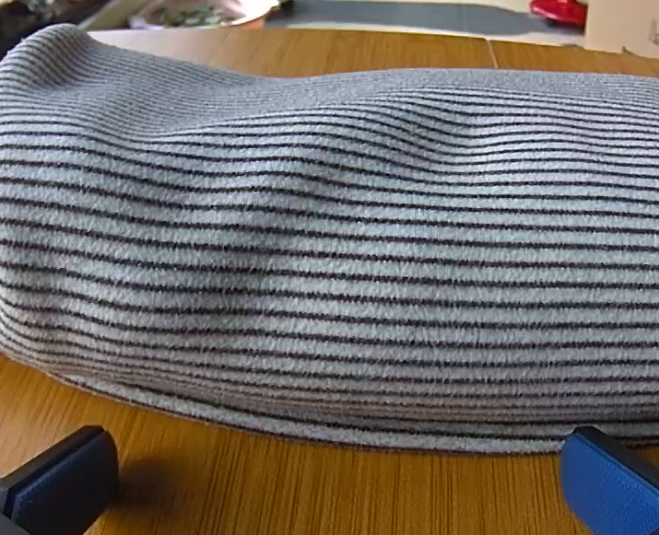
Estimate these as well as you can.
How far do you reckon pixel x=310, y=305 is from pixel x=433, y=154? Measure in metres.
0.044 metres or so.
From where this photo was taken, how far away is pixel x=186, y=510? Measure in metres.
About 0.145 metres.
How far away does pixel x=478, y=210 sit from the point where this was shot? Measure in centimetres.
Estimated at 13.8 centimetres.
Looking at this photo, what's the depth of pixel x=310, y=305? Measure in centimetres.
Pixel x=310, y=305 sits about 13.2 centimetres away.
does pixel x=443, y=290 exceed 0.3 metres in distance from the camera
No
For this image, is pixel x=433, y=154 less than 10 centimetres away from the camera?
No
